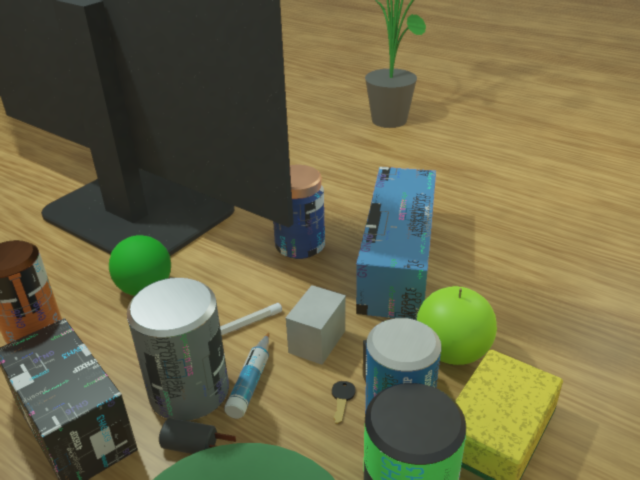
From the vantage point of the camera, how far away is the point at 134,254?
26.76 inches

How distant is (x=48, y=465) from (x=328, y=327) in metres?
0.27

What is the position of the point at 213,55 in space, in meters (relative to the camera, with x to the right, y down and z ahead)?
(-0.104, -0.179, 0.627)

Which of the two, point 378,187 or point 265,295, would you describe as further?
point 378,187

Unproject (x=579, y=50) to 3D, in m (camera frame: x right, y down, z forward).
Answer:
(0.538, -0.393, 1.338)

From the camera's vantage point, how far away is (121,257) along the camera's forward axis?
0.68m

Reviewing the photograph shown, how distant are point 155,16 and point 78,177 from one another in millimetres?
377

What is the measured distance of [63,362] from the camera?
0.54 m

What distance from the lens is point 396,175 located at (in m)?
0.79

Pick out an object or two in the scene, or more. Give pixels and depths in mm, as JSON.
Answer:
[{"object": "box", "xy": [396, 244], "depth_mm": 671}, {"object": "monitor", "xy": [155, 110], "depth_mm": 726}]

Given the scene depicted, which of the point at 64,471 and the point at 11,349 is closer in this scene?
the point at 64,471

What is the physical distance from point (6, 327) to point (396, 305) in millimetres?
370

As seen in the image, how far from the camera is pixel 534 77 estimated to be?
1.22 m

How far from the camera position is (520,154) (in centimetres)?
97.1

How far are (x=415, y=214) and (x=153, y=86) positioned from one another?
321mm

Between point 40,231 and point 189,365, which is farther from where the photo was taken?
point 40,231

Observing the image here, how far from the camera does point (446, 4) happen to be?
5.394 feet

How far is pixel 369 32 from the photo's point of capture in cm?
147.3
